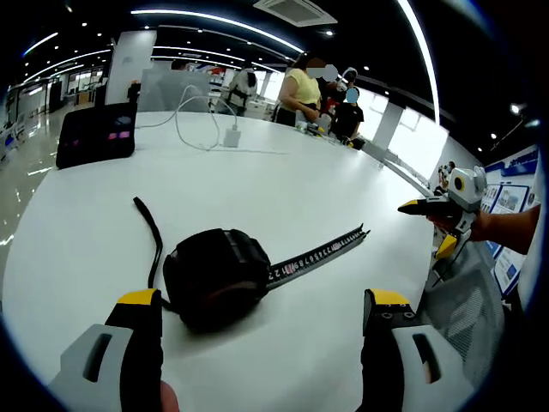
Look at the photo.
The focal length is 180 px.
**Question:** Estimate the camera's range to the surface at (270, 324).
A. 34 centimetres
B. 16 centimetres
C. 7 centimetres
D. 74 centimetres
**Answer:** B

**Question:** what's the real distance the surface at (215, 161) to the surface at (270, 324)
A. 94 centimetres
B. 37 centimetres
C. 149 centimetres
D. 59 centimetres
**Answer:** B

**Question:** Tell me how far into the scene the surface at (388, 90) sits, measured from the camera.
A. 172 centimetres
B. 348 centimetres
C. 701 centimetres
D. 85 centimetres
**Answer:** B

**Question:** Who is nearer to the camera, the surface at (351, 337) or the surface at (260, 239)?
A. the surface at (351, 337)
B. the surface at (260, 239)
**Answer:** A

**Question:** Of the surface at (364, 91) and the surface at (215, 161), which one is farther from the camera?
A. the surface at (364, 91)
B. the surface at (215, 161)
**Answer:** A

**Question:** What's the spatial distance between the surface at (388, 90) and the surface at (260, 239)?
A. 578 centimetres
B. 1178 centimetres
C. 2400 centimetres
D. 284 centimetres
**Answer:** A

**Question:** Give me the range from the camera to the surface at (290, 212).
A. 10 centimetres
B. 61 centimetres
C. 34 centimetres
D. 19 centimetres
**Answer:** C

